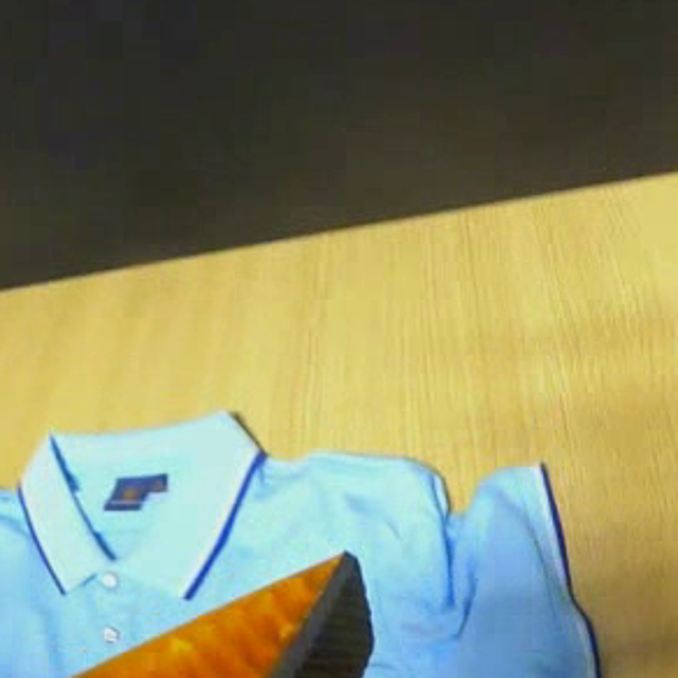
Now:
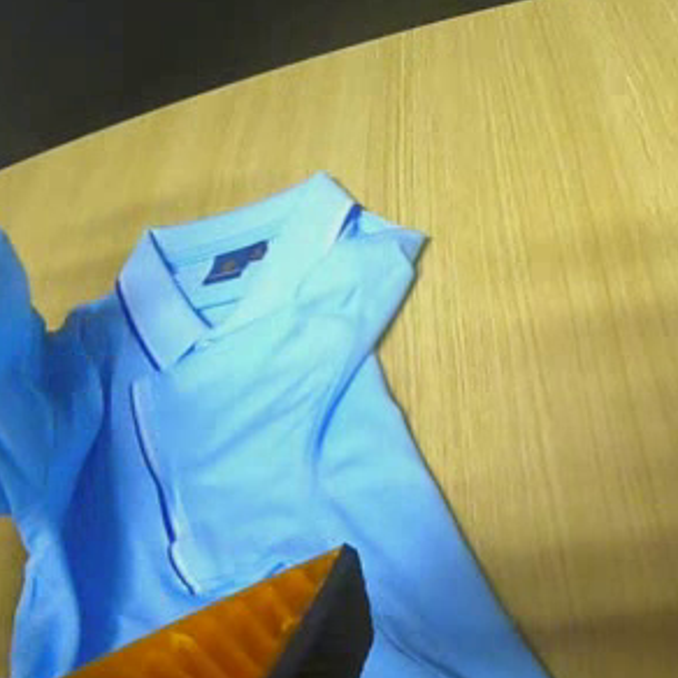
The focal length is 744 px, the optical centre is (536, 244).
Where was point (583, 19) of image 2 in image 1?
[515, 234]
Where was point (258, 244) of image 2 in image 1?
[160, 477]
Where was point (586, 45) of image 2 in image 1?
[515, 270]
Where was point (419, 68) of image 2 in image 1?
[336, 274]
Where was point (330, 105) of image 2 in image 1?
[241, 307]
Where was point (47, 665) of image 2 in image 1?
out of view
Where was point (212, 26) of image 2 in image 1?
[122, 206]
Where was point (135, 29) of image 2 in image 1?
[43, 200]
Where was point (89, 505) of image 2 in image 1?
out of view
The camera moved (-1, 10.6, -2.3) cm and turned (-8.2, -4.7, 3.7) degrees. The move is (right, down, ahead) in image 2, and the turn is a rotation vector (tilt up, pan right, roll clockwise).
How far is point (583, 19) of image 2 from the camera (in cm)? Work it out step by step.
Match in image 1: (515, 234)
Lens distortion: too large to triangulate
Depth by eye ≈ 52.3 cm
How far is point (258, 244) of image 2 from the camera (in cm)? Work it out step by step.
Match in image 1: (160, 477)
Lens distortion: too large to triangulate
Depth by eye ≈ 43.4 cm
